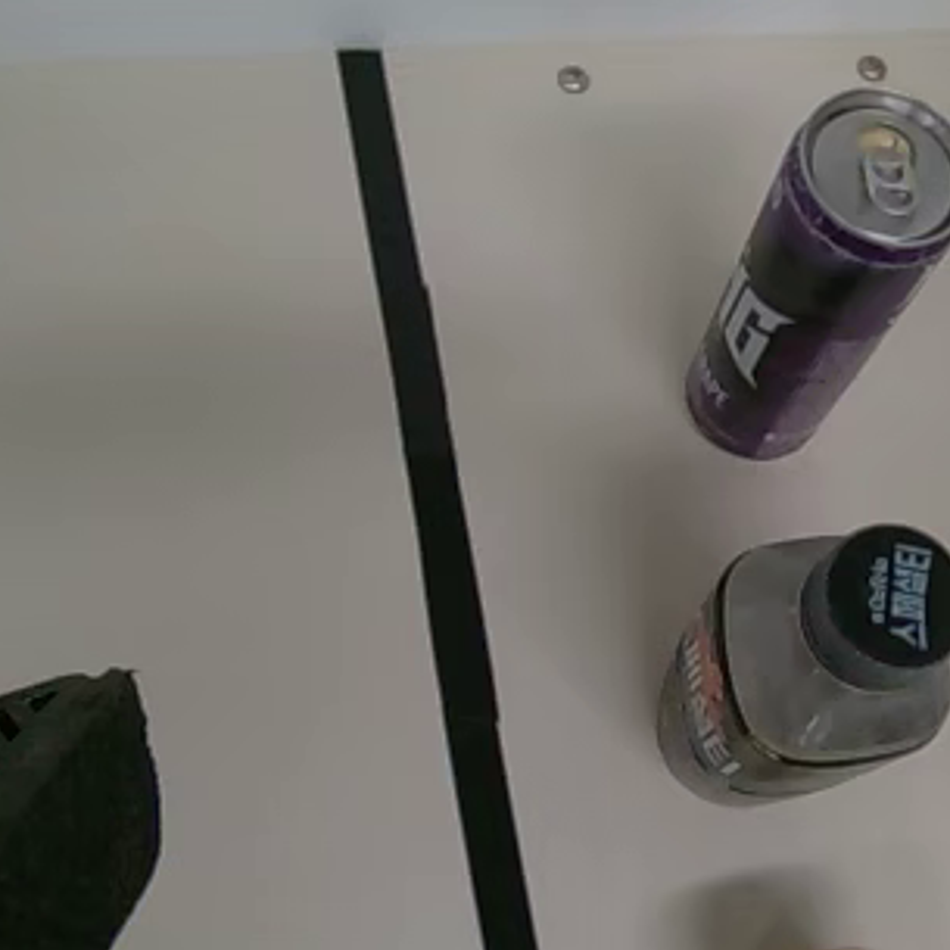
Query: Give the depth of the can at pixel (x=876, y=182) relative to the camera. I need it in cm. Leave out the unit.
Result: 35.8
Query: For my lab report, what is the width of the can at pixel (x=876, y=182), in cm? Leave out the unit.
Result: 5.3
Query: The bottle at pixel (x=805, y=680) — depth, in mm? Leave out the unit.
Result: 326
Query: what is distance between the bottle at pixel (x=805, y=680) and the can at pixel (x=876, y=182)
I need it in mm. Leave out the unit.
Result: 150
